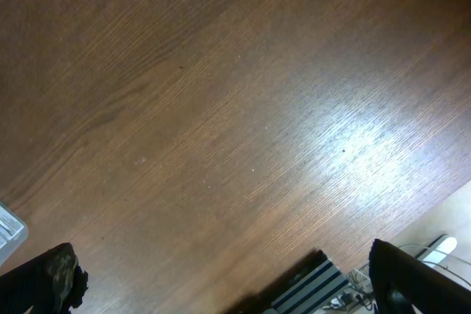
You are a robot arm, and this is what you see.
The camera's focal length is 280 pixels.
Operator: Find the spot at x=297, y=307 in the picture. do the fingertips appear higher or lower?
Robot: higher
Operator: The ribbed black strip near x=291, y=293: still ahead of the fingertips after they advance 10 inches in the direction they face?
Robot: no
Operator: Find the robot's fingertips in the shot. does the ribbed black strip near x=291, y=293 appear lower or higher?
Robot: lower
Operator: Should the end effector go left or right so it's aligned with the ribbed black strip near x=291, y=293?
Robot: right
